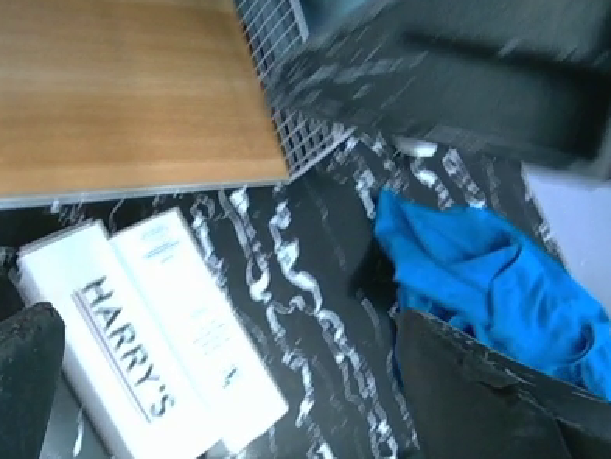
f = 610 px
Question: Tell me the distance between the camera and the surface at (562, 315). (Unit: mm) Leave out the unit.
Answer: 616

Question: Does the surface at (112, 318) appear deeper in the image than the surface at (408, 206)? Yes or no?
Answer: No

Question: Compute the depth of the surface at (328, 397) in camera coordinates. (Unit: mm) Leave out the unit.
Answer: 493

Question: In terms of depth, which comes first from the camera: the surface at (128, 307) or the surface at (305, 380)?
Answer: surface at (128, 307)

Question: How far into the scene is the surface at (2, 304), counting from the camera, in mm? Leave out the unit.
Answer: 367

